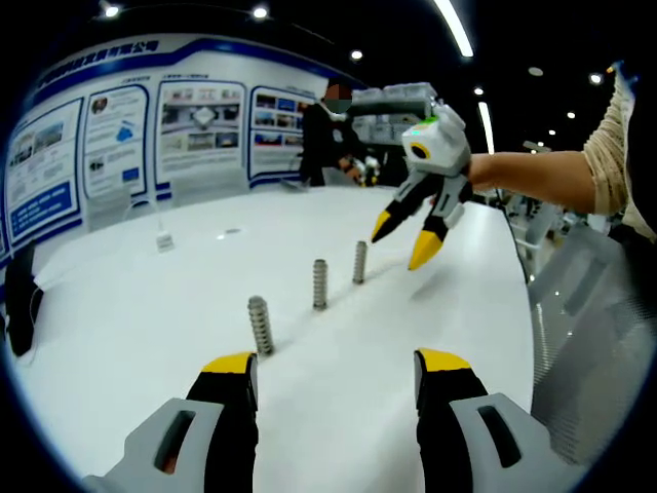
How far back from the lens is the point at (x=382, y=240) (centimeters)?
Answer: 45.9 cm
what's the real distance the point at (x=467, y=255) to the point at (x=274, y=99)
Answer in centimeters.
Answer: 246.8 cm
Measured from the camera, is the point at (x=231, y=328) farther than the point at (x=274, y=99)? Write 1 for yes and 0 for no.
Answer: 0
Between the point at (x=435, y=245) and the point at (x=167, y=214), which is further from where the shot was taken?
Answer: the point at (x=167, y=214)
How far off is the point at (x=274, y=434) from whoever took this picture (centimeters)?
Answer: 10.2 cm
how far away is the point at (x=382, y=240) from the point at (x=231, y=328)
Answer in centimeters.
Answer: 35.3 cm
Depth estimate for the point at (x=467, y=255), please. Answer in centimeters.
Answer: 40.4 cm
